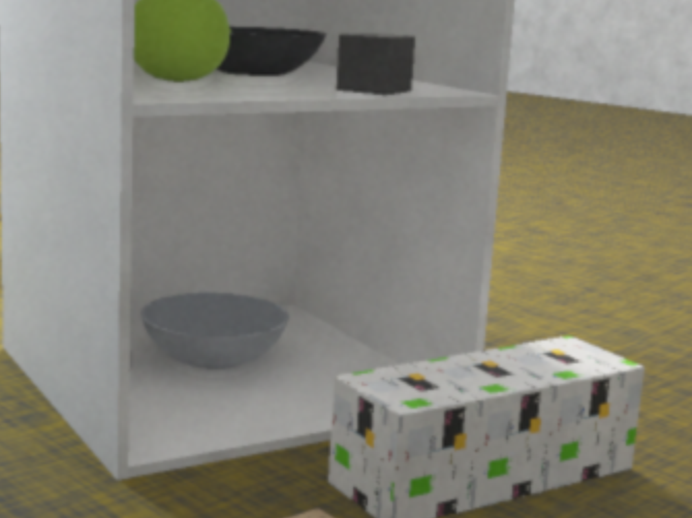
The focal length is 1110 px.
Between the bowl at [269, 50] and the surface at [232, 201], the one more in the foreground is the bowl at [269, 50].
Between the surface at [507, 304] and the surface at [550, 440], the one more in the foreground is the surface at [550, 440].
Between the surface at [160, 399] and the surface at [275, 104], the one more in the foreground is the surface at [275, 104].
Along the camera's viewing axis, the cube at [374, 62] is 78 centimetres out.
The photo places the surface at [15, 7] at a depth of 84 centimetres.
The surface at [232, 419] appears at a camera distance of 81 centimetres.
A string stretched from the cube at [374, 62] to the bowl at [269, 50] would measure 11 centimetres.
